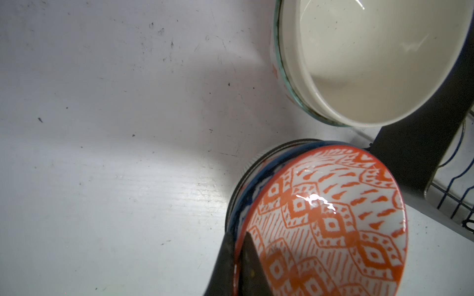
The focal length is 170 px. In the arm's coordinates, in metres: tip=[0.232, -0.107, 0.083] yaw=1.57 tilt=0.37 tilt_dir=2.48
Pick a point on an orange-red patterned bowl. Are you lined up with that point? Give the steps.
Orange-red patterned bowl: pixel (333, 217)
Going straight down, the gripper lands at: (217, 185)
Offset right in the picture ~ 0.087 m
Offset up in the picture ~ -0.012 m
Picture right, in the arm's axes = (cos(yaw), sin(yaw)) = (cos(1.57), sin(1.57)) = (0.001, 1.000)
Picture up, in the arm's axes = (-sin(yaw), cos(yaw)) = (-1.000, 0.001)
Move = offset right * picture right + offset up * picture up = 0.087 * (0.001, 1.000) + (-0.012) * (-1.000, 0.001) = (0.012, 0.087) m
New position = tip + move = (0.232, -0.107) + (0.012, 0.087) = (0.244, -0.020) m
Distance to move = sqrt(0.012**2 + 0.087**2) = 0.088 m
Lined up (within 0.02 m)? 0.088 >= 0.02, so no
